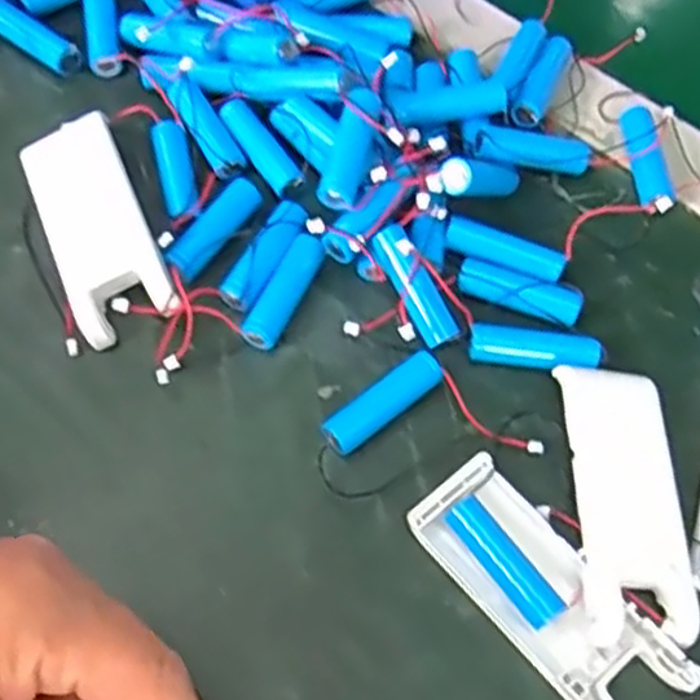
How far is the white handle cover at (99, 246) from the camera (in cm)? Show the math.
Endpoints: (33, 142), (116, 344)
Actual size ~ 8.9 cm
Size in pixels = sqrt((116 - 33)**2 + (344 - 142)**2) = 218 px
Focal length ~ 860 px
Distance = focal length * actual size / size in pixels = 860 * 8.9 / 218 = 35.1 cm
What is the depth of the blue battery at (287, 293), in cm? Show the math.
Endpoints: (319, 239), (251, 345)
Actual size ~ 5.1 cm
Size in pixels = sqrt((319 - 251)**2 + (345 - 239)**2) = 126 px
Distance = focal length * actual size / size in pixels = 860 * 5.1 / 126 = 34.8 cm
